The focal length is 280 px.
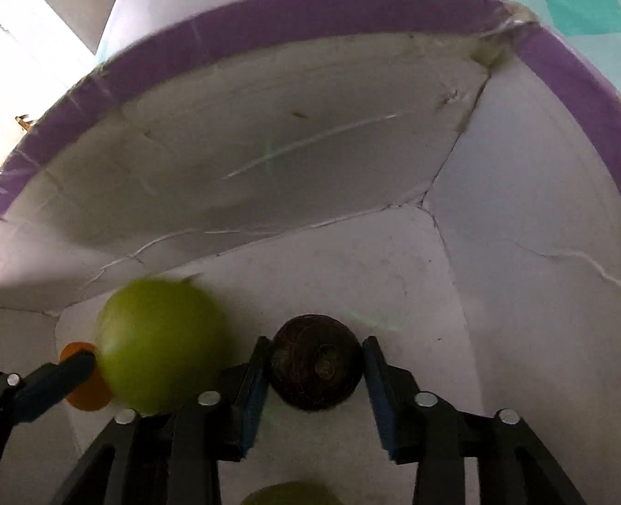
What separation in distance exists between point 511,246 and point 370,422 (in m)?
0.10

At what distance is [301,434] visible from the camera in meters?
0.12

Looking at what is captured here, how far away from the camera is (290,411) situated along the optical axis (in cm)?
12.3

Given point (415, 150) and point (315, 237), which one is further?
point (315, 237)

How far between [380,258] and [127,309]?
0.11m

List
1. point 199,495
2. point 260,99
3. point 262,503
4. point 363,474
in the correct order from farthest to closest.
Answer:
point 363,474 > point 262,503 > point 260,99 > point 199,495

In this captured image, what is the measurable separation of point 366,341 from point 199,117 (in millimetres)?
98

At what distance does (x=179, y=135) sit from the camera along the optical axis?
6.8 cm

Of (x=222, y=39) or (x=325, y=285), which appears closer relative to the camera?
(x=222, y=39)

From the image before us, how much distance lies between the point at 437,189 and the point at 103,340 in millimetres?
149

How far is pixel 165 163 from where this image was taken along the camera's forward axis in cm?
7.8

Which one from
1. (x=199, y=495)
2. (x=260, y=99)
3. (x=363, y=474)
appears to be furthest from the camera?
(x=363, y=474)

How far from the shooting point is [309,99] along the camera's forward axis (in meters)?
0.06

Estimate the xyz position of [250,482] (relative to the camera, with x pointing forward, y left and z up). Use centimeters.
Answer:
(11.4, 3.4, -12.3)

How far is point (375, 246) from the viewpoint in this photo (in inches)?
5.37

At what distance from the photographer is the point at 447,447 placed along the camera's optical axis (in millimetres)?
51

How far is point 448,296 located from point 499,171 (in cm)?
7.2

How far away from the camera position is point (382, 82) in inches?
2.29

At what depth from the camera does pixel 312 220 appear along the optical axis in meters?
0.14

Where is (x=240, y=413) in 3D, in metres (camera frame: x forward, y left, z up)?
(0.069, 0.020, -0.045)

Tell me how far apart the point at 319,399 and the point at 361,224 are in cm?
8.4

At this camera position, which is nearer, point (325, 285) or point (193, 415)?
point (193, 415)

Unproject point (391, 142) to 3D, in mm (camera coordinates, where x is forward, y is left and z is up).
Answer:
(83, -25, 35)
